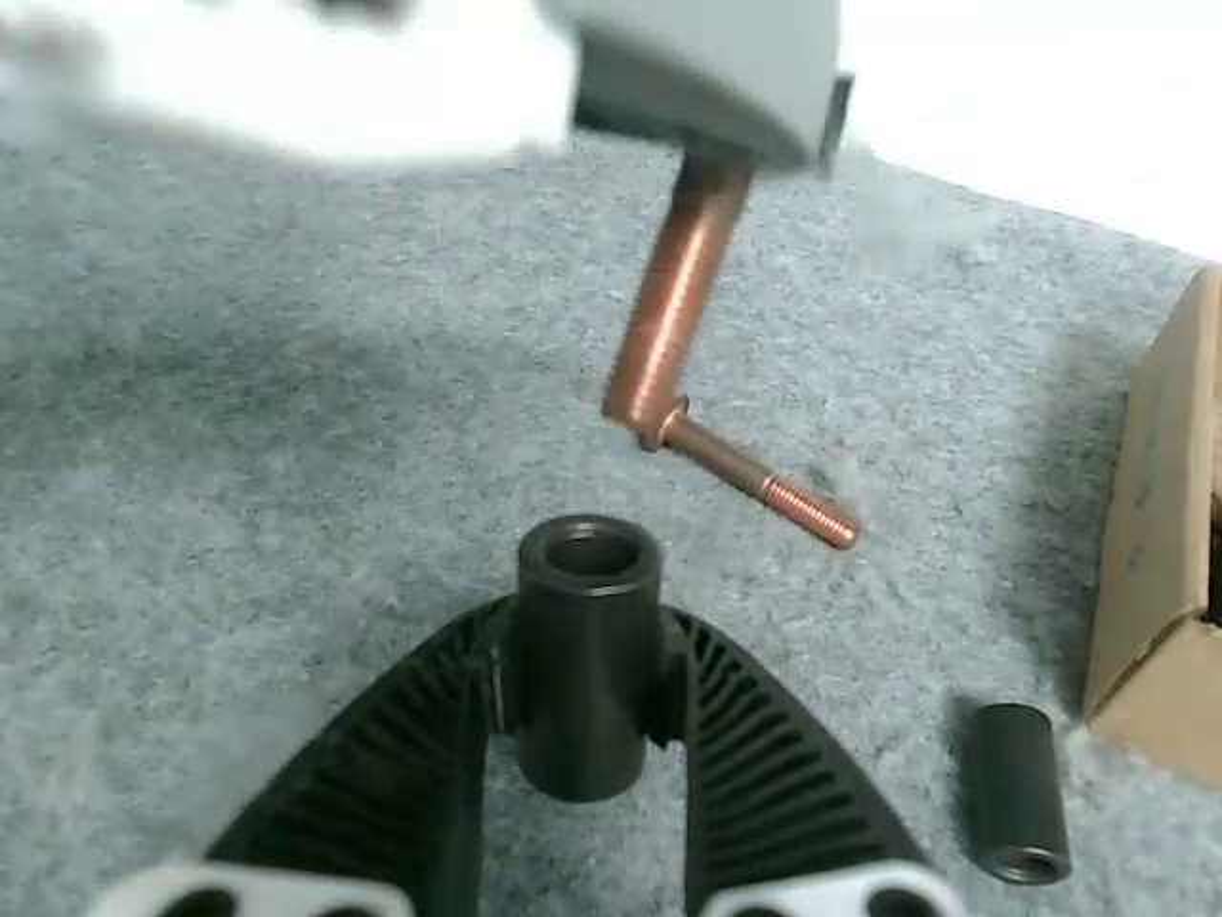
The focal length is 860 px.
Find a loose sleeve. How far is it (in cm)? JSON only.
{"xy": [1012, 788], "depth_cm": 18.4}
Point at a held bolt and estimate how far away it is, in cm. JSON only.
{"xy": [669, 287], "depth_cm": 10.5}
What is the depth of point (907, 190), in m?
0.408
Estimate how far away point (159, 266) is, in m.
0.313
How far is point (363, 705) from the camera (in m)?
0.097
